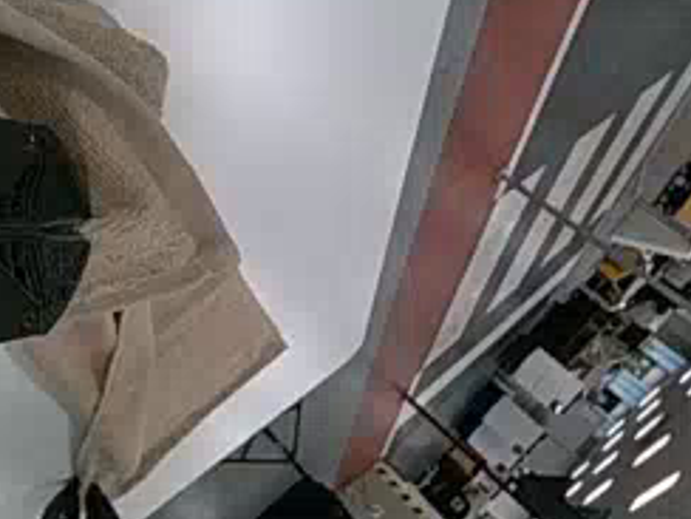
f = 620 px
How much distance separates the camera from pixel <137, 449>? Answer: Approx. 0.66 metres
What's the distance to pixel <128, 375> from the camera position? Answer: Approx. 0.56 metres
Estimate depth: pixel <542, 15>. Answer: Approx. 2.71 metres
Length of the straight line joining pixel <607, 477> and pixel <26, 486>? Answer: Approx. 10.60 metres
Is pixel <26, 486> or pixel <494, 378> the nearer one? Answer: Pixel <26, 486>
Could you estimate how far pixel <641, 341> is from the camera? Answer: Approx. 10.03 metres
